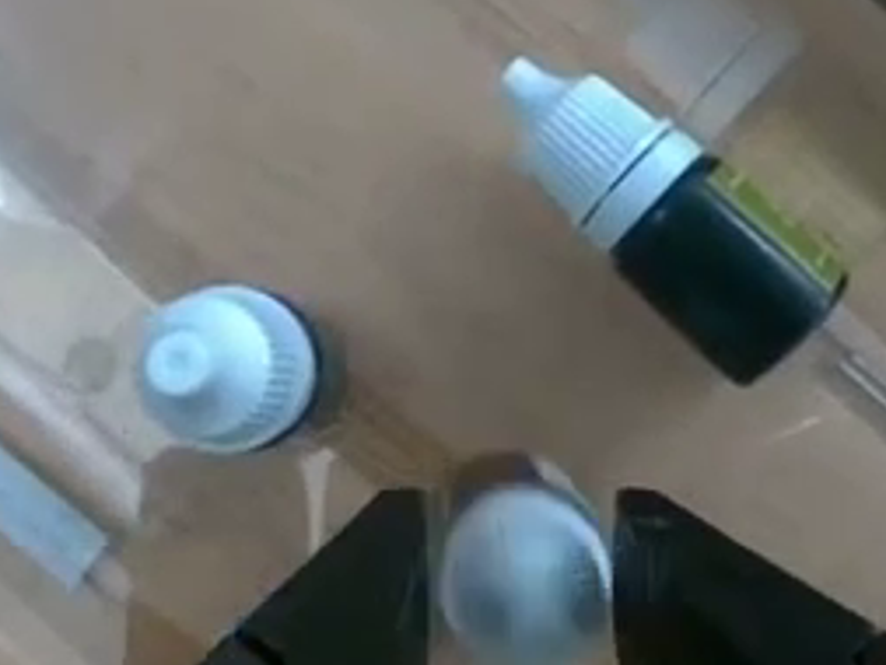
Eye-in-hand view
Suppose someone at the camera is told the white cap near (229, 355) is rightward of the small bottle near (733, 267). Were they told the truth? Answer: No.
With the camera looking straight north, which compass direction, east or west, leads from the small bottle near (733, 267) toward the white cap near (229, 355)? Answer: West.
